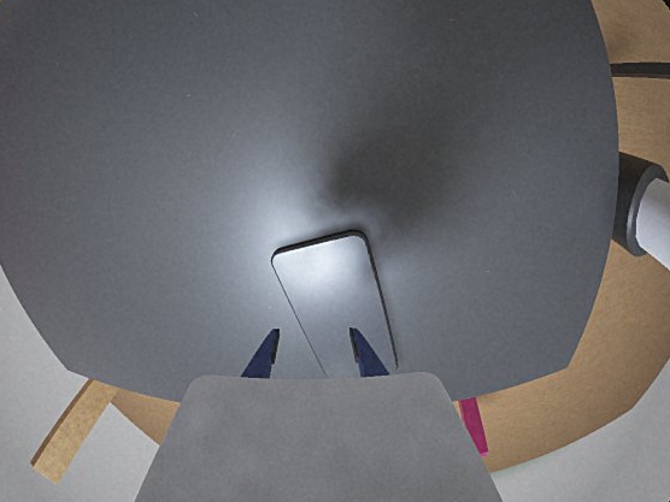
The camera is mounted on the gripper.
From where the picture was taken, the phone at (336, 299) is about 0.193 meters away.
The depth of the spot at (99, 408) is 1.121 meters.
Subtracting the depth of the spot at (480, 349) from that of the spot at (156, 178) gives -0.048 meters.
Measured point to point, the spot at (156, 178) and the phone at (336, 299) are 0.168 meters apart.
